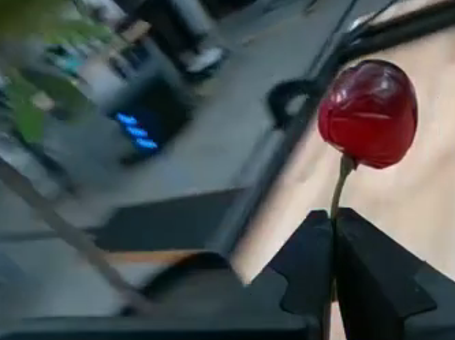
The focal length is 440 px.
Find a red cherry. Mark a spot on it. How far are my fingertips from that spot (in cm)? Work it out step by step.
Where the fingertips would meet: at (329, 229), depth ~ 11.0 cm
Red cherry: at (368, 112), depth ~ 10.3 cm
Forward = object depth - fingertip depth = 10.3 - 11.0 = -0.7 cm
Right of the fingertips ~ 0.8 cm
Down from the fingertips ~ -2.8 cm
Distance = sqrt(forward**2 + right**2 + down**2) = sqrt((-0.7)**2 + 0.8**2 + (-2.8)**2) = 3.0 cm
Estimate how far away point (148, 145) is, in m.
3.40
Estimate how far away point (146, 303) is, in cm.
28.0
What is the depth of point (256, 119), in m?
2.98
